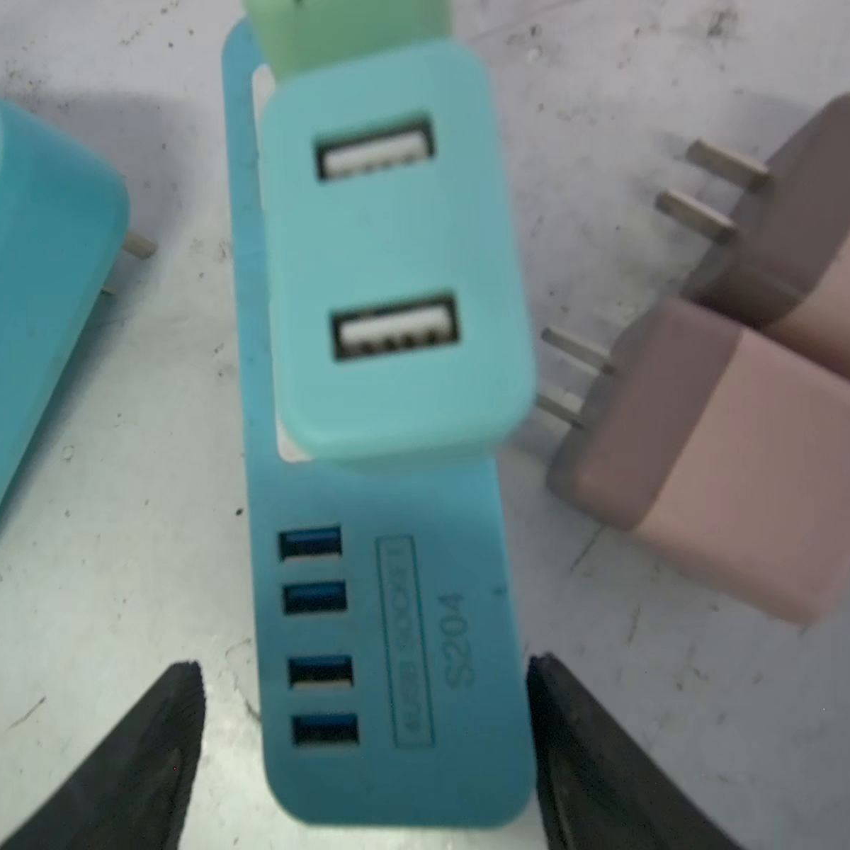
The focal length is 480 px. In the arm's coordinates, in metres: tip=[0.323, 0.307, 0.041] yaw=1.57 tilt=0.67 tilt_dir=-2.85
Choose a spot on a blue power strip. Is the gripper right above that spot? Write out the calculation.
Blue power strip: at (393, 625)
Spot straight below the gripper: (352, 684)
Gap right in the picture ≈ 0.009 m
Gap up in the picture ≈ 0.013 m
Picture right, in the arm's axes = (cos(yaw), sin(yaw)) = (cos(1.57), sin(1.57)) = (0.001, 1.000)
Picture up, in the arm's axes = (-sin(yaw), cos(yaw)) = (-1.000, 0.001)
Move = gap right · picture right + gap up · picture up = 0.009 · (0.001, 1.000) + 0.013 · (-1.000, 0.001) = (-0.013, 0.009) m
Goal = tip + move = (0.323, 0.307) + (-0.013, 0.009) = (0.310, 0.316) m
Length of the move = √((-0.013)² + 0.009²) = 0.016 m
Lined up (within 0.02 m)? 0.016 < 0.02, so yes
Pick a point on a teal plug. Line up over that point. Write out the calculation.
Teal plug: at (393, 280)
Spot straight below the gripper: (352, 684)
Gap right in the picture ≈ 0.017 m
Gap up in the picture ≈ 0.054 m
Picture right, in the arm's axes = (cos(yaw), sin(yaw)) = (cos(1.57), sin(1.57)) = (0.001, 1.000)
Picture up, in the arm's axes = (-sin(yaw), cos(yaw)) = (-1.000, 0.001)
Move = gap right · picture right + gap up · picture up = 0.017 · (0.001, 1.000) + 0.054 · (-1.000, 0.001) = (-0.054, 0.017) m
Goal = tip + move = (0.323, 0.307) + (-0.054, 0.017) = (0.269, 0.324) m
Length of the move = √((-0.054)² + 0.017²) = 0.057 m
Lined up before the move (within 0.02 m)? 0.057 ≥ 0.02, so no
